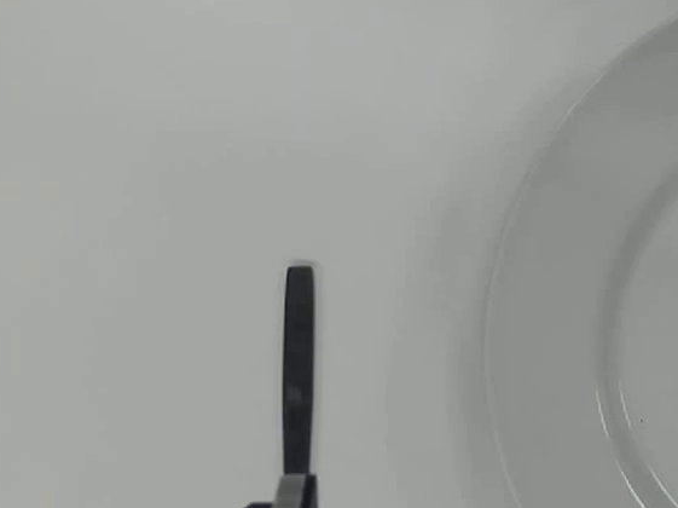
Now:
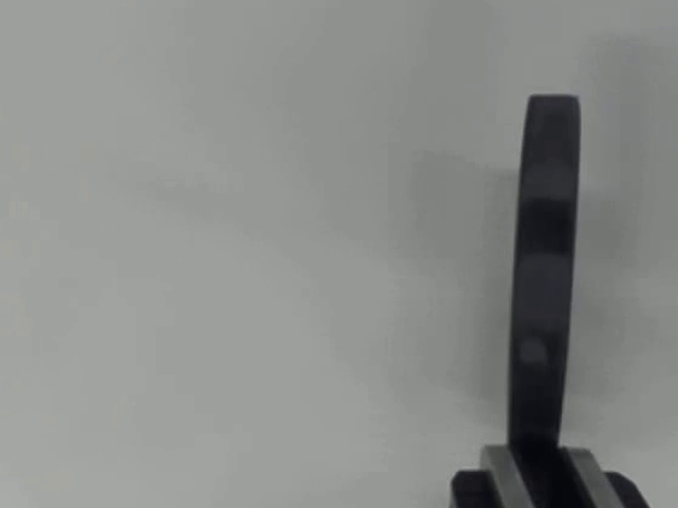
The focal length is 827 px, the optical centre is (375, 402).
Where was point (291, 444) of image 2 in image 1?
[77, 464]
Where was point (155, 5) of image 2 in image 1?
[34, 219]
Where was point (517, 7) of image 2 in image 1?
[218, 234]
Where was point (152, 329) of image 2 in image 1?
[8, 390]
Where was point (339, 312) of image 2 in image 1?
[111, 388]
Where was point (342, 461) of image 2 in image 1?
[104, 477]
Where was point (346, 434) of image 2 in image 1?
[108, 461]
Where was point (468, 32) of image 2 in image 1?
[192, 244]
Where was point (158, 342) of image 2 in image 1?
[10, 398]
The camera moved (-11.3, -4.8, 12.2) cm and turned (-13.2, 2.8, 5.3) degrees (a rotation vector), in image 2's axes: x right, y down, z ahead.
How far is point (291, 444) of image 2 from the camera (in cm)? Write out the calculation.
Same point in image 1: (77, 464)
Lens distortion: small
Without the rotation = (77, 464) rotated by (13.2, -2.8, -5.3) degrees = (27, 302)
Shift in x = 27 - 291 = -264 px
Pixels from centre = 27 - 375 = -348 px
Depth = (focal length · move right - pixels from centre · move ahead) / shift = (827 · (-11.3) - (-348) · 12.2) / (-264) = (-9345.1 - (-4245.6)) / (-264) = -5099.5 / (-264) = 19.3 cm
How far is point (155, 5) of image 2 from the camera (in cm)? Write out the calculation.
Same point in image 1: (34, 219)
Lens distortion: small
Without the rotation = (34, 219) rotated by (13.2, -2.8, -5.3) degrees = (-71, 37)
Shift in x = -71 - 155 = -226 px
Pixels from centre = -71 - 375 = -446 px
Depth = (focal length · move right - pixels from centre · move ahead) / shift = (827 · (-11.3) - (-446) · 12.2) / (-226) = (-9345.1 - (-5441.2)) / (-226) = -3903.9 / (-226) = 17.3 cm
